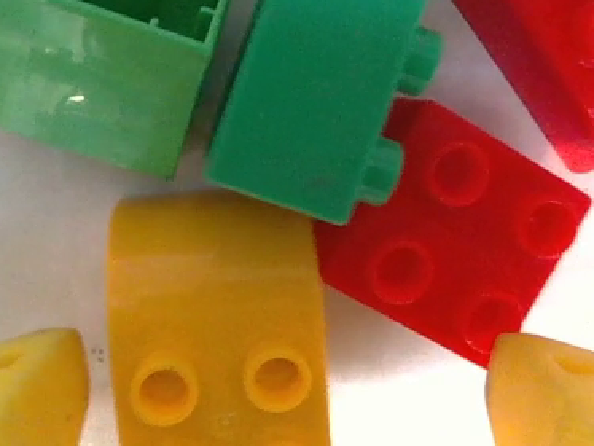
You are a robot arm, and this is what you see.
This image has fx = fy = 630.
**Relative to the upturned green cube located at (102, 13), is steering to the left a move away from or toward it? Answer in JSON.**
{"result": "toward"}

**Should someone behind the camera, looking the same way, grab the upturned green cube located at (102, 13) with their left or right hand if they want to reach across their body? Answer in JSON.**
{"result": "right"}

